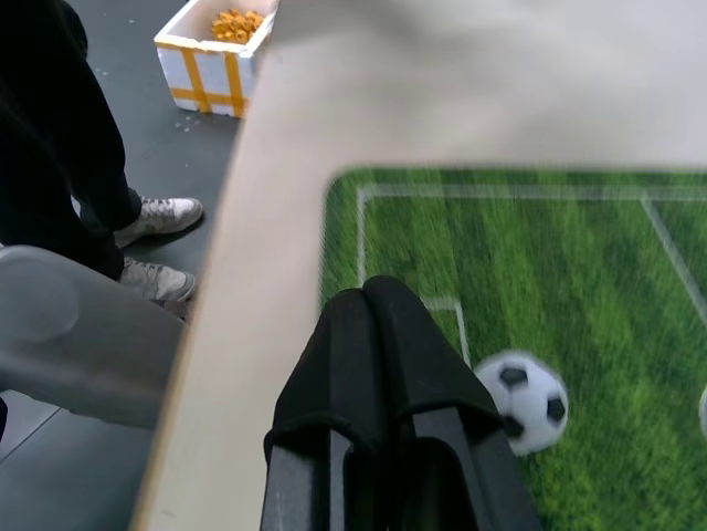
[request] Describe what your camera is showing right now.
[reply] My black gripper is over a pale tabletop, with a green mat printed like a football pitch on the right. To the left, someone in dark trousers is beside the table near a grey piece of furniture. A white box with orange tape sits on the grey floor, holding small orange items.
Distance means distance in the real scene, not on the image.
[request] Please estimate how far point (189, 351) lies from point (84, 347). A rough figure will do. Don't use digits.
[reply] twenty-seven centimetres
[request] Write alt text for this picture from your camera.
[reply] A black robot gripper above a table with a football-pitch mat, with a person's legs and a taped white box on the floor beside it.
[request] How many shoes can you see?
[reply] Two shoes.
